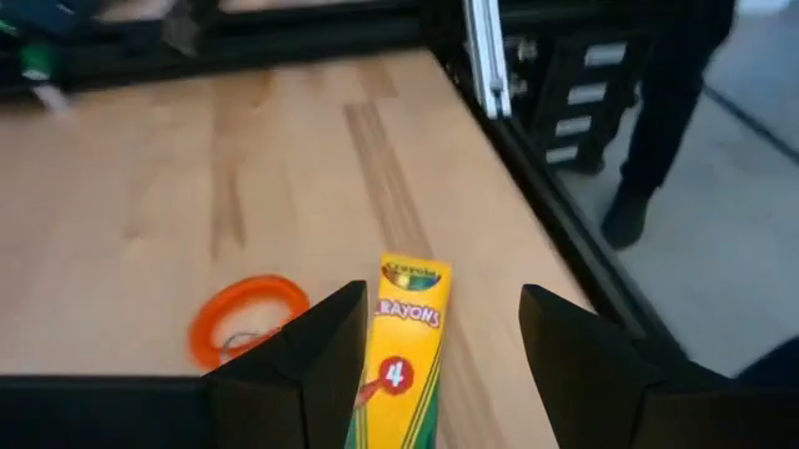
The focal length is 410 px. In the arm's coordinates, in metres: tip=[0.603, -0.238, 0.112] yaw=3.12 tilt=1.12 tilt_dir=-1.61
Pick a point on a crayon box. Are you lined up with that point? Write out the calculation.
Crayon box: pixel (402, 356)
Spot straight below the gripper: (423, 401)
Offset right in the image ≈ -0.008 m
Offset up in the image ≈ 0.017 m
Image right, in the arm's axes = (cos(yaw), sin(yaw)) = (cos(3.12), sin(3.12)) = (-1.000, 0.022)
Image up, in the arm's axes = (-sin(yaw), cos(yaw)) = (-0.022, -1.000)
Move = offset right × image right + offset up × image up = -0.008 × (-1.000, 0.022) + 0.017 × (-0.022, -1.000) = (0.008, -0.017) m
New position = tip + move = (0.603, -0.238) + (0.008, -0.017) = (0.611, -0.255) m
Length of the move = √(0.008² + (-0.017)²) = 0.019 m
Lined up (within 0.02 m)? 0.019 < 0.02, so yes
